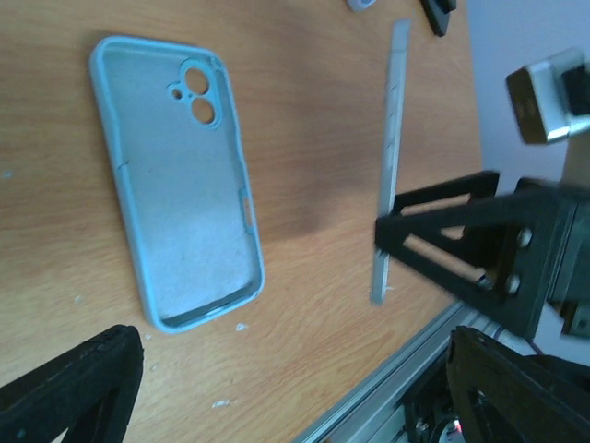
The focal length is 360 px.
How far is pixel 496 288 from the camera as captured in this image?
165mm

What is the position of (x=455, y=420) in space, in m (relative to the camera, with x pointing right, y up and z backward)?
(0.190, -0.233, -0.414)

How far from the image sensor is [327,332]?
29.3 cm

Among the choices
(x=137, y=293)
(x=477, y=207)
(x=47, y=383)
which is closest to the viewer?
(x=47, y=383)

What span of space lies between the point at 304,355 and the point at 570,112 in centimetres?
22.2

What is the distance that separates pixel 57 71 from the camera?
163 mm

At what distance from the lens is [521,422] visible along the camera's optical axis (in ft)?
0.21

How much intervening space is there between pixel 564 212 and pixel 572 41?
56.5 cm

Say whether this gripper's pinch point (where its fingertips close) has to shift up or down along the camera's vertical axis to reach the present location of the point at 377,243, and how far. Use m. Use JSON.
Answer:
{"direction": "up", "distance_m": 0.021}

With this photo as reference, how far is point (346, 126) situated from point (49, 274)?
0.828 feet

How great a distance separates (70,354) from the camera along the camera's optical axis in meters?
0.07

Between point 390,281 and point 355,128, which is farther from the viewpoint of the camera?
point 390,281

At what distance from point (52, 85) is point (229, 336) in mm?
162

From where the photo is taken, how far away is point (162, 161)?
0.19 m

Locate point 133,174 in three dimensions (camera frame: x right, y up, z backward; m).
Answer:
(-0.081, 0.022, -0.183)

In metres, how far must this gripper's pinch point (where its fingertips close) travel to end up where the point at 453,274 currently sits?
0.11

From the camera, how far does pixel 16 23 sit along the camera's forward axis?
0.502ft

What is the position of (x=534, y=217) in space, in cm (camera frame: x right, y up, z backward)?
(10.1, 0.1, -15.0)

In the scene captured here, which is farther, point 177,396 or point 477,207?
point 177,396

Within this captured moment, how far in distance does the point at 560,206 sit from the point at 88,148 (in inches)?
8.24

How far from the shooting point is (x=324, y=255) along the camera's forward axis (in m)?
0.29

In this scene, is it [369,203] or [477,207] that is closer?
[477,207]

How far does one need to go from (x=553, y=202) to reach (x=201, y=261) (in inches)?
6.82

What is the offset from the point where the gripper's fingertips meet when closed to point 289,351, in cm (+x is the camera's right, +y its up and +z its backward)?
(-0.3, -6.2, -16.5)

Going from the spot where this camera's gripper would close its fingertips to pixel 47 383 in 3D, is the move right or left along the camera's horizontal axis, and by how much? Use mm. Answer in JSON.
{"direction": "left", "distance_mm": 44}

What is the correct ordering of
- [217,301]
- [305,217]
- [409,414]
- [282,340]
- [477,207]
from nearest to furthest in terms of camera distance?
[477,207] → [217,301] → [282,340] → [305,217] → [409,414]

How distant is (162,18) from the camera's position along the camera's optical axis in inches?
7.92
